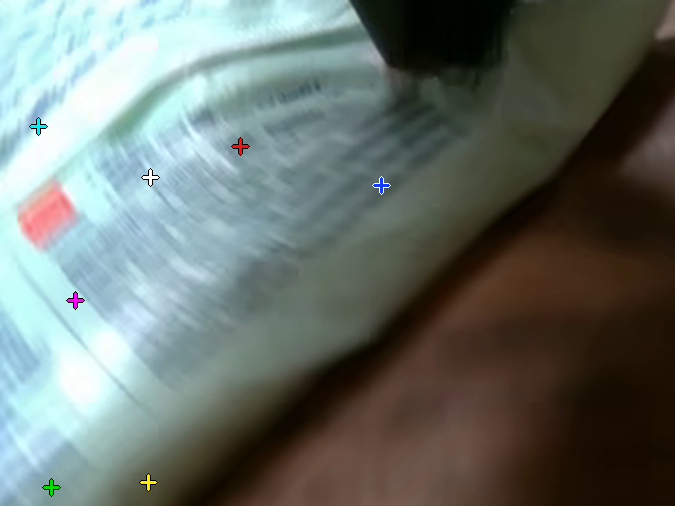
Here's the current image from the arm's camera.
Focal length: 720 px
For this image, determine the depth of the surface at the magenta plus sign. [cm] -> Approx. 10 cm
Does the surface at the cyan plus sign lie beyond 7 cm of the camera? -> Yep
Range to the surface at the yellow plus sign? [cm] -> Approx. 8 cm
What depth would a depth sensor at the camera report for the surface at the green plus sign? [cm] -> Approx. 9 cm
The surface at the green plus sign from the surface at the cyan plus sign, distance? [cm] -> Approx. 6 cm
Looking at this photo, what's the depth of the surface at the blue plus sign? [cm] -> Approx. 9 cm
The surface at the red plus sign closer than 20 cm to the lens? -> Yep
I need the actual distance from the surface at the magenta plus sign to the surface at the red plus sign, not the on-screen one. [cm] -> Approx. 3 cm
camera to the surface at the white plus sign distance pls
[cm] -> Approx. 10 cm
